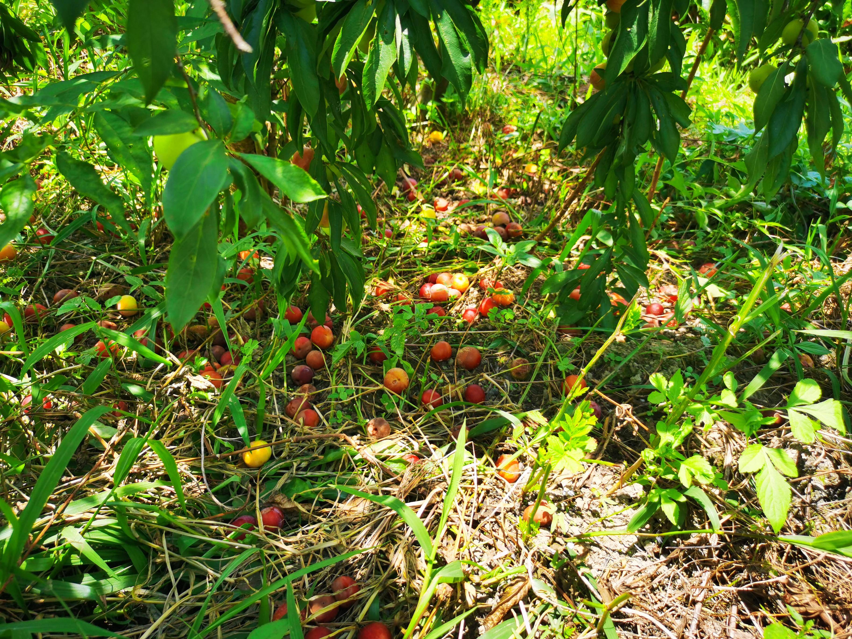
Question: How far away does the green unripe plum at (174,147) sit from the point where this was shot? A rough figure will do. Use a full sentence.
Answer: From the look of it, the green unripe plum at (174,147) is 570mm from the camera.

